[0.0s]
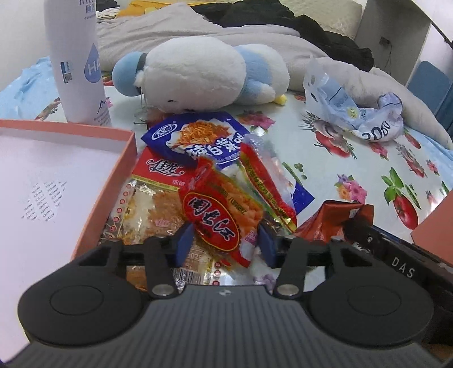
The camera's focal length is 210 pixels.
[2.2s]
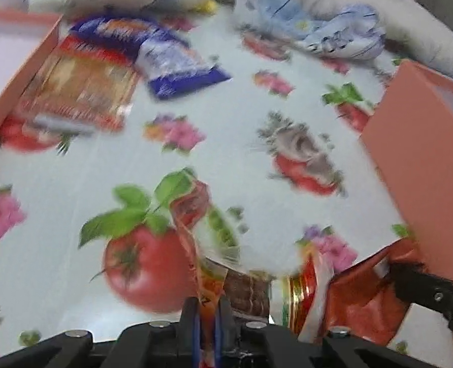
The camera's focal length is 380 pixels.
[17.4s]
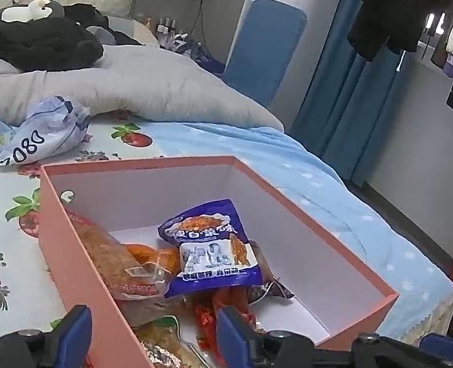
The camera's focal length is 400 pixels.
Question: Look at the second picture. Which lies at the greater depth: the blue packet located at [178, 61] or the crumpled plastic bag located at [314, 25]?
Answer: crumpled plastic bag

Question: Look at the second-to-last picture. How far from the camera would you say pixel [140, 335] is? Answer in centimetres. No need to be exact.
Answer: 10

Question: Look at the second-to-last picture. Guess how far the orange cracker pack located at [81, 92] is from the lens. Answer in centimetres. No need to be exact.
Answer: 34

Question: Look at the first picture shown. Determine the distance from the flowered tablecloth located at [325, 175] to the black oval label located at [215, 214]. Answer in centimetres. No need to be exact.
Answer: 17

